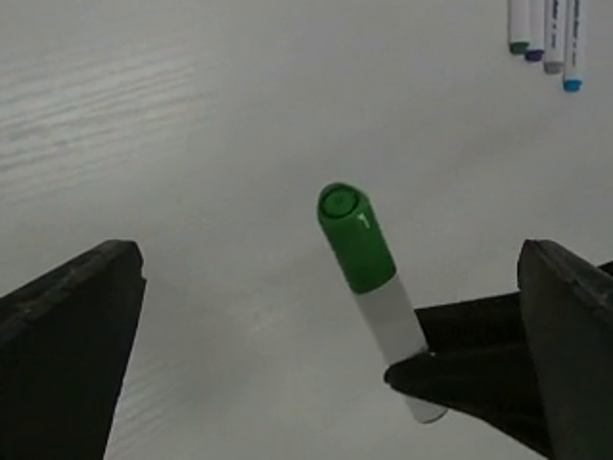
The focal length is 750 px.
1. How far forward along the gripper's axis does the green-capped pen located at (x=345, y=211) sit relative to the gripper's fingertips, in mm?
about 15 millimeters
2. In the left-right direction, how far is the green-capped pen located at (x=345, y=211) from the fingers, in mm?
right by 3 millimeters
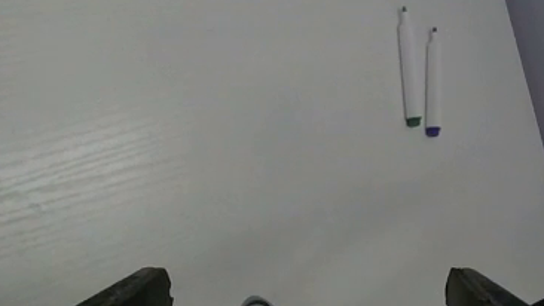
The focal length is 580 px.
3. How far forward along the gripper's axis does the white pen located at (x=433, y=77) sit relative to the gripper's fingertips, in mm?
about 358 millimeters
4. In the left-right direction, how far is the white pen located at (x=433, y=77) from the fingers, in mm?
right by 104 millimeters
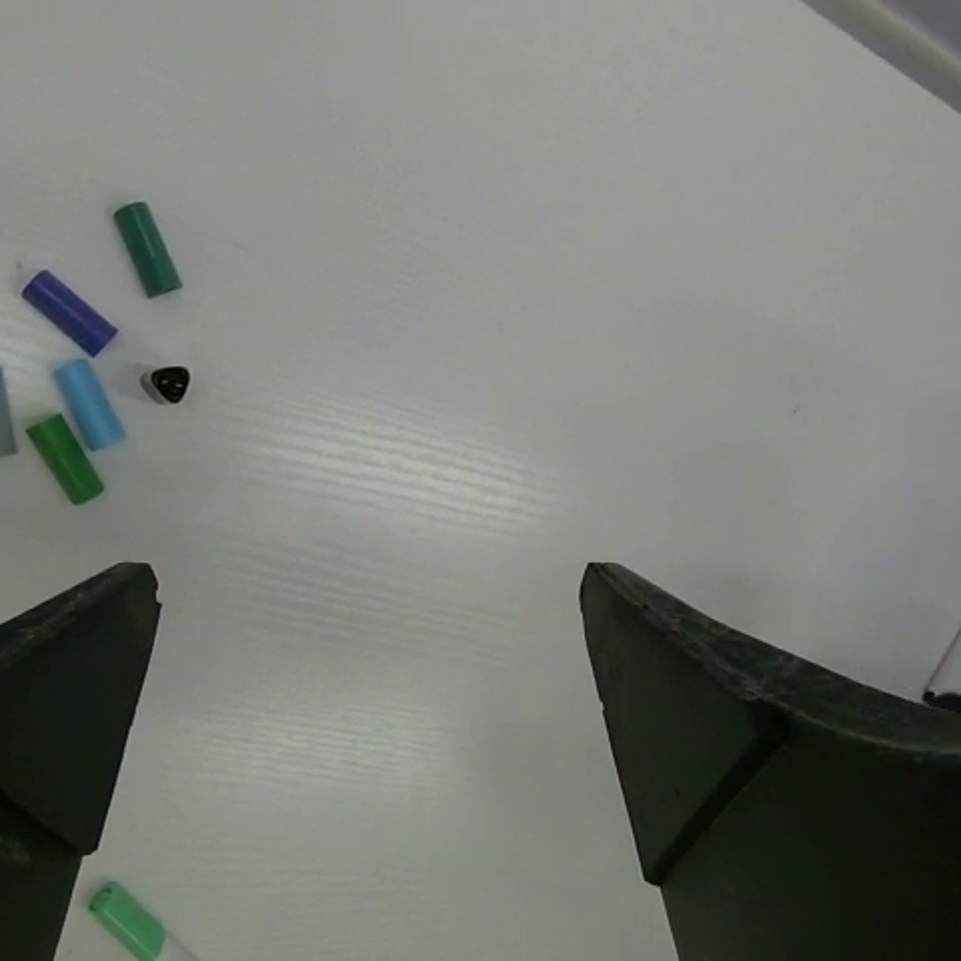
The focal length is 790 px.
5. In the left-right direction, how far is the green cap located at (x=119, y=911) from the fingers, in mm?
left by 96 millimeters
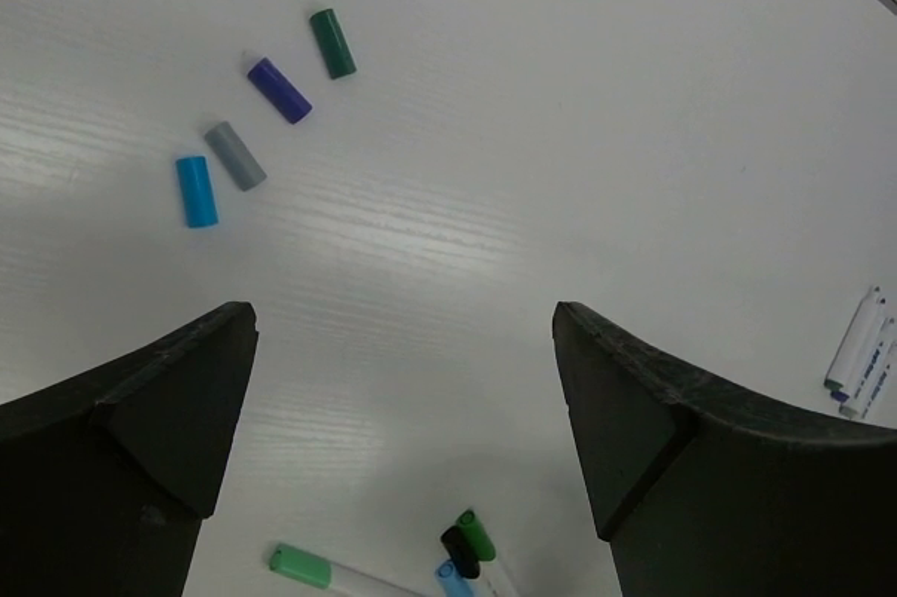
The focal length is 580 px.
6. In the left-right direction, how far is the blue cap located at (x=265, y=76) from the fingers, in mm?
left by 65 millimeters
